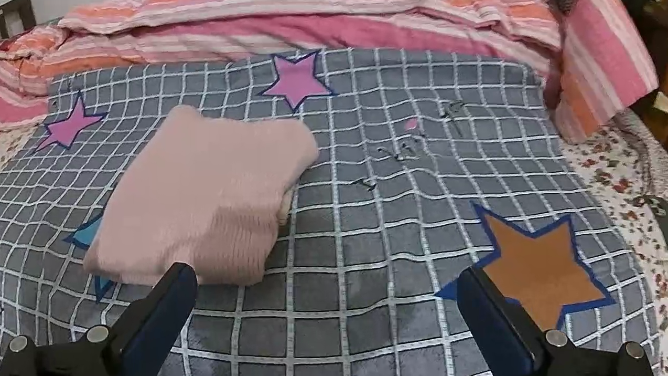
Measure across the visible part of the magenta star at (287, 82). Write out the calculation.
Real size ≈ 9.2 cm
Edges: (261, 92), (315, 72)
Size in pixels = √((315 − 261)² + (92 − 72)²) = 58 px
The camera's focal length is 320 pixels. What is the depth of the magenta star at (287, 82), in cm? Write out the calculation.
Depth = focal length × real size ÷ size in pixels = 320 × 9.2 ÷ 58 = 50.8 cm
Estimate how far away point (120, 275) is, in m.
0.234
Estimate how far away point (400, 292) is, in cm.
24.1
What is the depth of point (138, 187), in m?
0.283
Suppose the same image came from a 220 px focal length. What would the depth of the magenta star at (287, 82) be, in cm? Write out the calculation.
Depth = focal length × real size ÷ size in pixels = 220 × 9.2 ÷ 58 = 34.9 cm
